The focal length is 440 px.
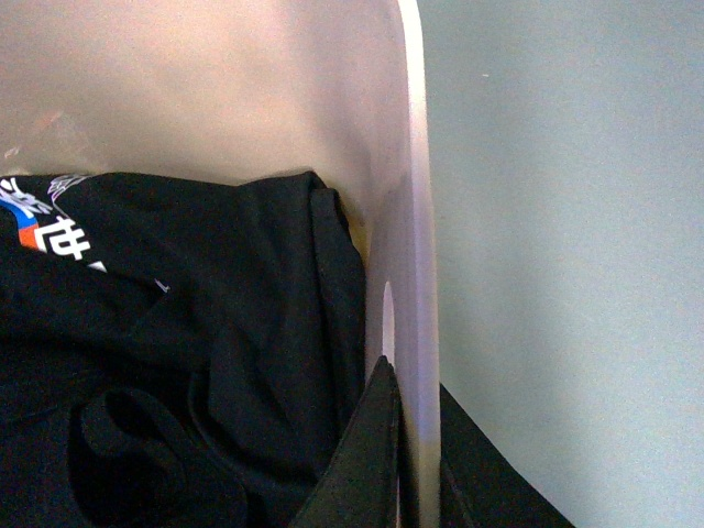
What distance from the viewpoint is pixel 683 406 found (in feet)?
1.041

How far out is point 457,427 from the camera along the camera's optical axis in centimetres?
7.3

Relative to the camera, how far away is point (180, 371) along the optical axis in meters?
0.240

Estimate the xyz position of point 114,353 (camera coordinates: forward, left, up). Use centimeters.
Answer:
(24.2, 13.2, -4.7)

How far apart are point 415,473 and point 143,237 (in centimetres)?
21.8

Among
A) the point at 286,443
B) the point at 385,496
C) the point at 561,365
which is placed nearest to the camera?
the point at 385,496

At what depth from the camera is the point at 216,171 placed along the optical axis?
23.9 centimetres

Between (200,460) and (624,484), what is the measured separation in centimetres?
29.0

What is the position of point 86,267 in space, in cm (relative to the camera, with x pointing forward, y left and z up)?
(25.6, 15.7, 0.1)

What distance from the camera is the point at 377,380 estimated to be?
0.086 m

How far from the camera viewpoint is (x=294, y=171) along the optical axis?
0.228 m

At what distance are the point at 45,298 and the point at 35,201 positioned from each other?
0.197 ft

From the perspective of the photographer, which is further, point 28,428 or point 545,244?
point 545,244

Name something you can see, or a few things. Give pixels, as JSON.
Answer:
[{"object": "slot handle", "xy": [387, 314]}]

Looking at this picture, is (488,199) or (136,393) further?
(488,199)

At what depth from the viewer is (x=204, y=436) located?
0.709ft

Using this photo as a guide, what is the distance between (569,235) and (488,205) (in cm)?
6.8

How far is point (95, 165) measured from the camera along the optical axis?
0.827 ft
